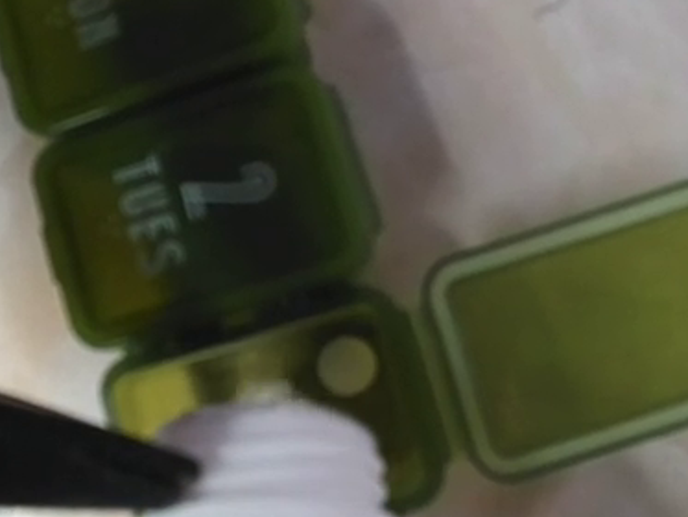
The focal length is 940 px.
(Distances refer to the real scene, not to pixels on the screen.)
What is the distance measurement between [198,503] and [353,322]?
0.113ft

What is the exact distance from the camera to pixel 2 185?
0.143m

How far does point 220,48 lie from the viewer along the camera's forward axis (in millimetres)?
116

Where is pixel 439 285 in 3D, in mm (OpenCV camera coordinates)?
(12, 3, 117)

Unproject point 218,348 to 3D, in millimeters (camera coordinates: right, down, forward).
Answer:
(-16, 11, 116)

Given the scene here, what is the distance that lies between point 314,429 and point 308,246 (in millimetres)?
27

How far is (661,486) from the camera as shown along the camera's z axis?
131 millimetres

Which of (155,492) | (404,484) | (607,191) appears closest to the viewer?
(155,492)

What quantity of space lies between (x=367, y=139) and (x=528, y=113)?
0.078 ft

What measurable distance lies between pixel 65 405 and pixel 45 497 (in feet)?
0.228

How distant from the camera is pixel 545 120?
136 millimetres

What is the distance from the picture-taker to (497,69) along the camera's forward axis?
5.38 inches

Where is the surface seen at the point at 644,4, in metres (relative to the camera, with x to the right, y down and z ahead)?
(0.045, -0.037, 0.135)

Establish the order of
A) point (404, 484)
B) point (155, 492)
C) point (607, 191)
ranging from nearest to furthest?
point (155, 492), point (404, 484), point (607, 191)

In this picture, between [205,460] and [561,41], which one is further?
[561,41]

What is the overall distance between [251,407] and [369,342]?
0.081 ft

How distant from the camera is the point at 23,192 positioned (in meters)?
0.143

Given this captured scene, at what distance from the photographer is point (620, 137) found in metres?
0.134

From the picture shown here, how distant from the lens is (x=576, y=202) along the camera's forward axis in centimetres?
13.4

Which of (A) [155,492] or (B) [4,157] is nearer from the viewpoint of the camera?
(A) [155,492]

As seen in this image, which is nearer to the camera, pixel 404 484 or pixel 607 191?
pixel 404 484

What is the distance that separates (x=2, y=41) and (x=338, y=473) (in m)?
0.072

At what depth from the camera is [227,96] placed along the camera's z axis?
116 millimetres
